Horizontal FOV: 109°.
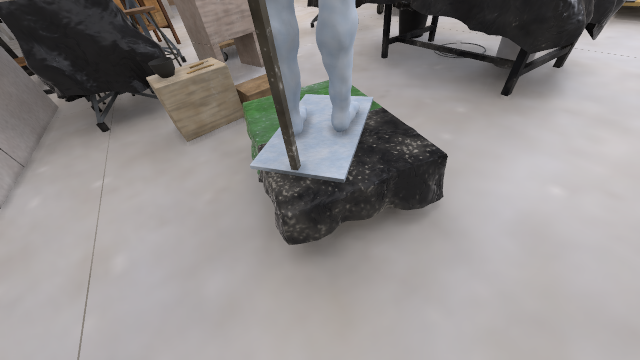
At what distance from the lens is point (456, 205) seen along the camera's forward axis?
3.467ft

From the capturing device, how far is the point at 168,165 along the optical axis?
1519 millimetres

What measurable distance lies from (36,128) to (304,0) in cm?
657.0

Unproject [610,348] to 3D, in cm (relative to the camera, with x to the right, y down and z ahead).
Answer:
(81.8, 47.5, 65.7)

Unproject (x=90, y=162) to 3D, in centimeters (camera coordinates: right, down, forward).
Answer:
(-162.0, -12.3, 164.6)

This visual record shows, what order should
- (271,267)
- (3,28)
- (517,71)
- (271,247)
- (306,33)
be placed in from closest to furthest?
(271,267)
(271,247)
(517,71)
(306,33)
(3,28)

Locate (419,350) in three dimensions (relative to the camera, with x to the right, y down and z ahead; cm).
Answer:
(29.8, 51.1, 69.9)

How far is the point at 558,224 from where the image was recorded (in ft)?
3.08

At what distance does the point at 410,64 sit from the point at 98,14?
8.296 feet

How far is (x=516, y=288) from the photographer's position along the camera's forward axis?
2.593 feet

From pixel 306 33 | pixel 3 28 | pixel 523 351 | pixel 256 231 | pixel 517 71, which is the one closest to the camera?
pixel 523 351

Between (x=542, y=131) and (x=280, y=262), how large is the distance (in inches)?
64.51

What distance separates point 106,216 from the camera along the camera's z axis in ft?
4.08

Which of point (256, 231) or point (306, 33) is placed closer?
point (256, 231)

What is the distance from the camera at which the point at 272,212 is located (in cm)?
114.3

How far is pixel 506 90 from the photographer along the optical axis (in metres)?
1.67

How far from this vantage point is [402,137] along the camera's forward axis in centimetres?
101.5

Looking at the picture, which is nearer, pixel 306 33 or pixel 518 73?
pixel 518 73

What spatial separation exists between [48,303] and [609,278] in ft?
6.78

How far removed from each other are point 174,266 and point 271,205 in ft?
1.57

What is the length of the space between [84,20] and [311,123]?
5.892ft

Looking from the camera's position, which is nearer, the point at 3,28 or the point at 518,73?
the point at 518,73

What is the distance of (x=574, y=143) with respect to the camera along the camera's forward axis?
4.140 feet
